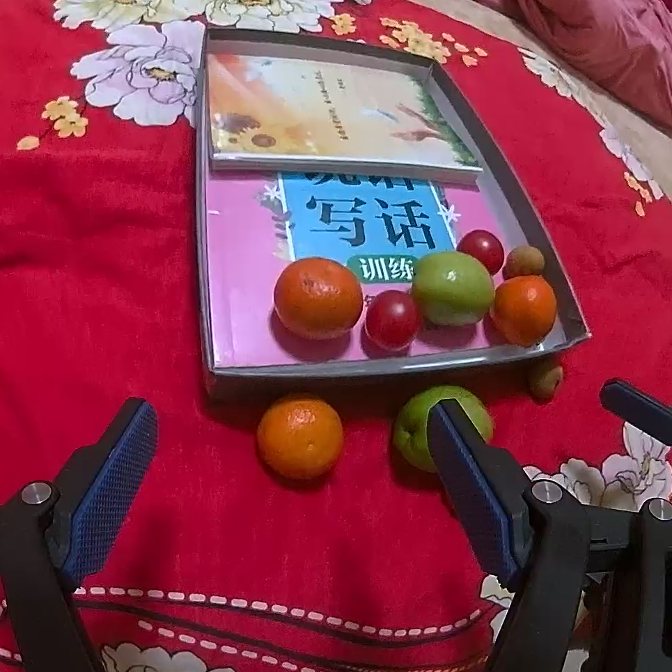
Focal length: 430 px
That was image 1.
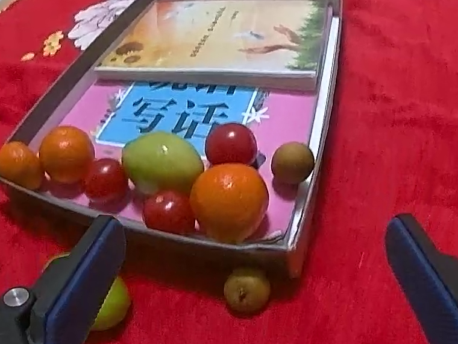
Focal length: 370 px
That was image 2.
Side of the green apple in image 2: left.
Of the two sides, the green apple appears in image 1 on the right.
